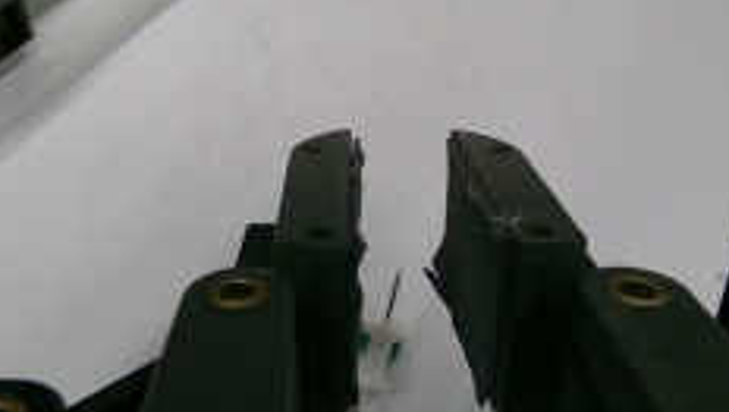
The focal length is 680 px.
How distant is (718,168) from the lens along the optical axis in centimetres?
17.7

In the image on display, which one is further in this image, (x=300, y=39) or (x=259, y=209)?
(x=300, y=39)

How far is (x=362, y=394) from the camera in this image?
0.431ft

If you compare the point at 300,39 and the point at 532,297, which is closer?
the point at 532,297

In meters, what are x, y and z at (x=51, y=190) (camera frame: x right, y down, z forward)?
(-0.067, -0.003, 0.145)

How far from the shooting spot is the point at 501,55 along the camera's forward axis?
0.188 m

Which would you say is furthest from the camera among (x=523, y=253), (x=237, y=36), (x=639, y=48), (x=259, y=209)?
(x=639, y=48)

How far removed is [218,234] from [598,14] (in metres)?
0.133

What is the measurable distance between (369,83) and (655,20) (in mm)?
96

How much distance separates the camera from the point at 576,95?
18.4 cm

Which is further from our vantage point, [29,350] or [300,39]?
[300,39]

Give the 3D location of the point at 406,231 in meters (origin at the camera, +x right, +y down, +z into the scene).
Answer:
(0.009, 0.006, 0.153)

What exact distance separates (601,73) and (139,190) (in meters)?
0.127

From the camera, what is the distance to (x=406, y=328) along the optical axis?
0.140 m

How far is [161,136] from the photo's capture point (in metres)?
0.157

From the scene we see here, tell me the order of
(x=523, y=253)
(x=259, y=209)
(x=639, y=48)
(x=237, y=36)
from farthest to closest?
(x=639, y=48), (x=237, y=36), (x=259, y=209), (x=523, y=253)

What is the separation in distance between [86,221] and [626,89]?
14.3 centimetres

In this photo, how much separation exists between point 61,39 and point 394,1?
90 millimetres

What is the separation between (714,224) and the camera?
0.166 metres

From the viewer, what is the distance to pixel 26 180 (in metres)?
0.146

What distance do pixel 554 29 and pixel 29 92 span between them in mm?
142

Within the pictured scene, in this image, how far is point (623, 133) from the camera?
0.586 feet

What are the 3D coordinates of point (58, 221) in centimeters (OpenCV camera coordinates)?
(-6.4, 0.3, 14.2)
